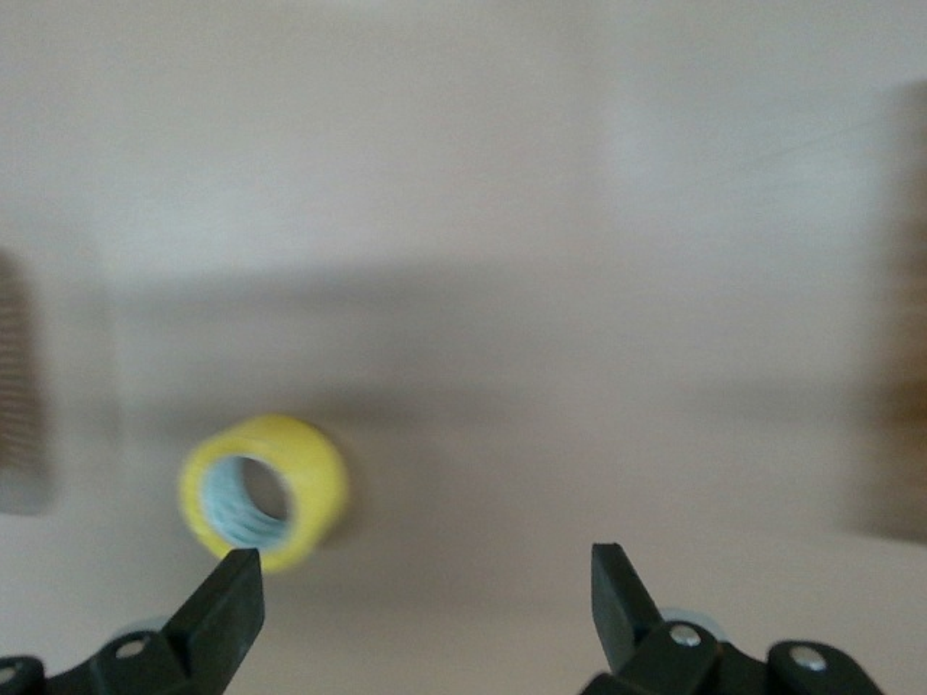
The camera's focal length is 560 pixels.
On which side, left or right, of the fingers is the tape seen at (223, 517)?
=> left
How far ahead of the fingertips, along the approach axis, is the tape? A rough figure will do.
=> 22 cm
